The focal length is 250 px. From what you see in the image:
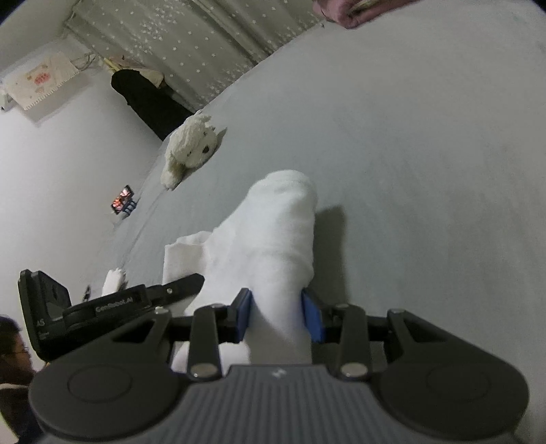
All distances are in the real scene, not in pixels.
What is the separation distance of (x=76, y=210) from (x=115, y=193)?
40.3 cm

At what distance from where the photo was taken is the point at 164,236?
20.36 inches

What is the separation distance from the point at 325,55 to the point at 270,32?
6.096ft

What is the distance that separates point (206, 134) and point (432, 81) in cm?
55.9

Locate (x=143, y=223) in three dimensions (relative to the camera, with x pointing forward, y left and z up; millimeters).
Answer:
(732, 432, 36)

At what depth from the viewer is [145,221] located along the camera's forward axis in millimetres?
731

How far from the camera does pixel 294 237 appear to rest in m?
0.151

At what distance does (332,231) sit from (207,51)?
2.570 metres

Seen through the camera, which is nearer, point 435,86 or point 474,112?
point 474,112

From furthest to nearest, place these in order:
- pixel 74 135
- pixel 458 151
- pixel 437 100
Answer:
pixel 74 135 → pixel 437 100 → pixel 458 151

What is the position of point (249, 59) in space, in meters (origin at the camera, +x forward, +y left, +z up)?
(2.007, 0.273, 1.687)

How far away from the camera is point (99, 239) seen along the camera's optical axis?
154.4 cm

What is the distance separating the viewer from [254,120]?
565 millimetres

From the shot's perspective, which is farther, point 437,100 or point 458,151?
point 437,100

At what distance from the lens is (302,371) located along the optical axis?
0.184 ft

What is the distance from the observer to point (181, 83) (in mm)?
2190

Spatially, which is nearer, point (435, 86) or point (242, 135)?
point (435, 86)

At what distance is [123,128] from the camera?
2019 mm

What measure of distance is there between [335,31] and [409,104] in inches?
28.04

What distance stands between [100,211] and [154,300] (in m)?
1.926

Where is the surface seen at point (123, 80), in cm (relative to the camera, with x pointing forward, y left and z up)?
(191.7, 162.5, 161.4)

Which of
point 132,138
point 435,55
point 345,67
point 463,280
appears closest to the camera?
point 463,280

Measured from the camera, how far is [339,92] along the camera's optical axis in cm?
36.5
